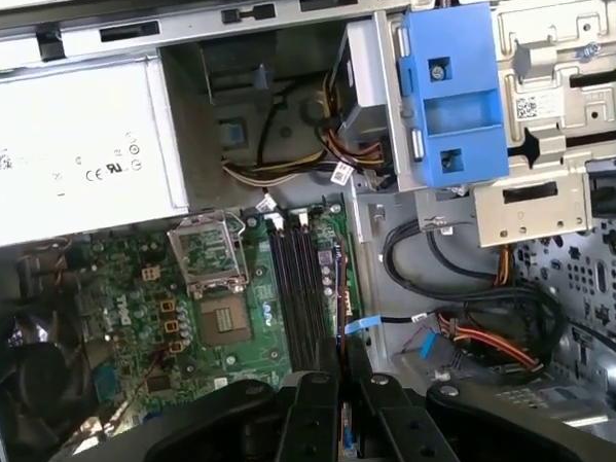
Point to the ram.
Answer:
[341,287]

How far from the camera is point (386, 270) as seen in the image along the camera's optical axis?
0.364m

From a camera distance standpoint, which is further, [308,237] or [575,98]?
[308,237]

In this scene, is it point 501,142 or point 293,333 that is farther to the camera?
point 293,333

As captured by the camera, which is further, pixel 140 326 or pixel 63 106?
pixel 140 326

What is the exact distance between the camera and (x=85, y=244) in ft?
1.135

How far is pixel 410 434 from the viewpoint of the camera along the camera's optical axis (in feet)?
0.276

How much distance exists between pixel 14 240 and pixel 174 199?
8.3 centimetres

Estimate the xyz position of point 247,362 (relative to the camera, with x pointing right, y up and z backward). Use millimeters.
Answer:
(-54, -117, -358)

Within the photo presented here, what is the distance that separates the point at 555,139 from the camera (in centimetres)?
19.8

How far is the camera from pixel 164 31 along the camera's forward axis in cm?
18.8

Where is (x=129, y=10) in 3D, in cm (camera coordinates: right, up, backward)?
(-8.0, 9.9, -18.4)

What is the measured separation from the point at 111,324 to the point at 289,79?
0.260 meters

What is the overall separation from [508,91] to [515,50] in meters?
0.020

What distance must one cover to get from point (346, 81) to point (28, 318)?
0.239 meters

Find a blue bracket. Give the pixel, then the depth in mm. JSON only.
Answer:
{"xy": [450, 92], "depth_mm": 192}

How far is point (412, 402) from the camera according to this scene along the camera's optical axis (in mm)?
108

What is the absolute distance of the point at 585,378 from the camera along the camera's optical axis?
0.951 ft

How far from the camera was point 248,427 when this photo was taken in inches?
4.02
